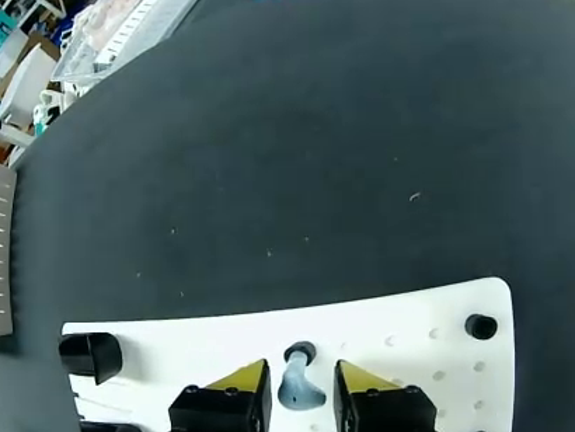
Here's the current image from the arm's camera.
| the light blue loose earbud @ (298, 378) distance from lens | 8.8 centimeters. |
| depth of the white board @ (410, 333) | 11.2 centimeters. |
| depth gap the spot at (219, 25) vs the spot at (442, 237) | 8.0 centimeters. |
| the spot at (222, 54) z-depth | 19.4 centimeters. |
| the spot at (452, 101) distance from lens | 13.9 centimeters. |
| distant one of the spot at (91, 149), the spot at (525, 201) | The spot at (91, 149). |
| the spot at (168, 73) camera range | 20.7 centimeters. |
